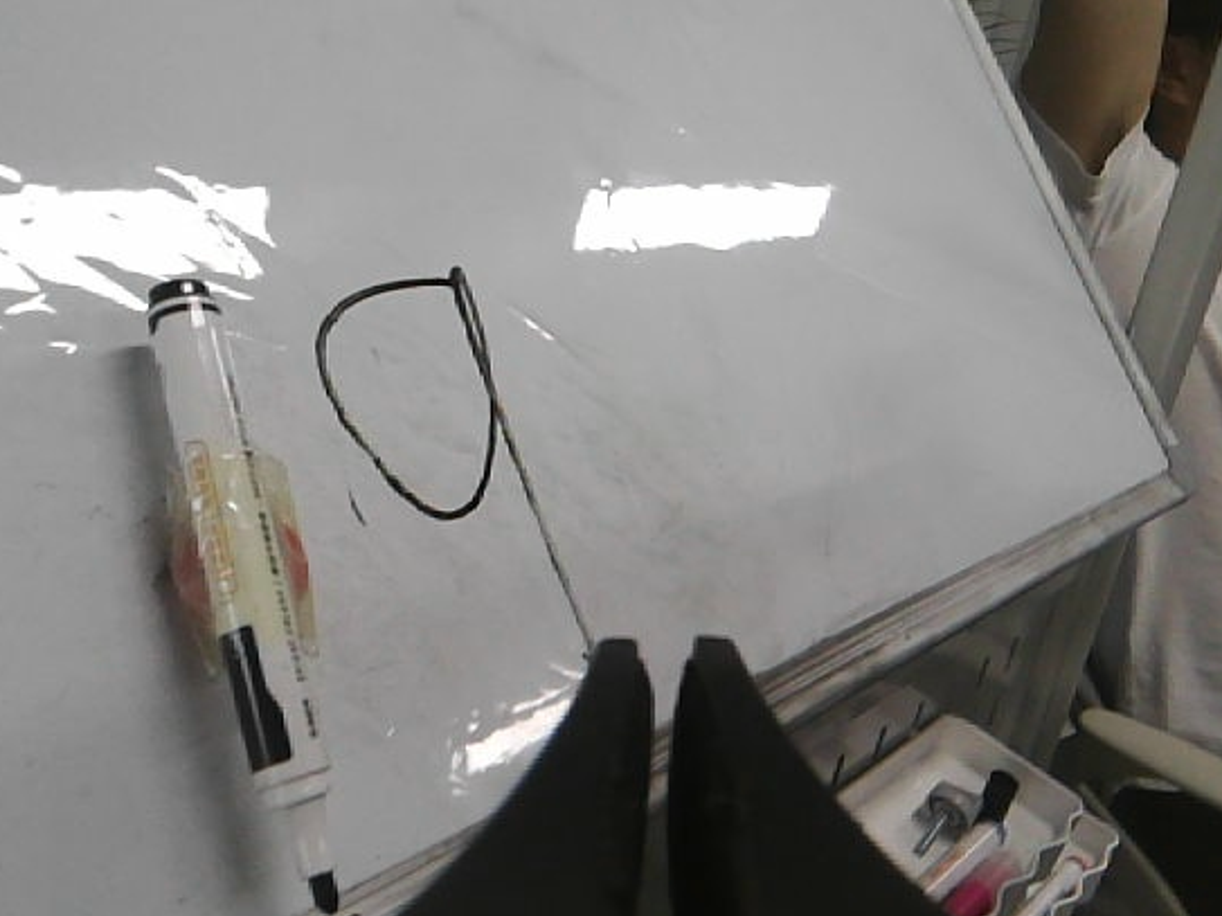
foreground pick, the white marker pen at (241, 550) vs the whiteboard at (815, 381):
the white marker pen
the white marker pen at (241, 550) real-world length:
13.8 centimetres
